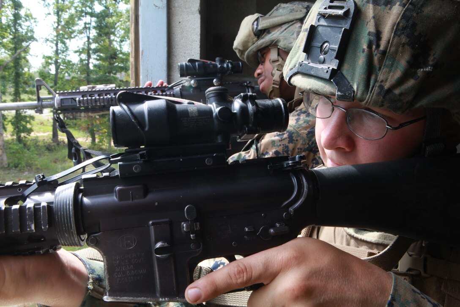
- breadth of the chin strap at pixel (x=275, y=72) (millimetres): 26
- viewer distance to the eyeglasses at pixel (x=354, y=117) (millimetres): 512
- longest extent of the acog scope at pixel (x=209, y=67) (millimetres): 150
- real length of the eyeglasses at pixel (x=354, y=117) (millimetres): 139
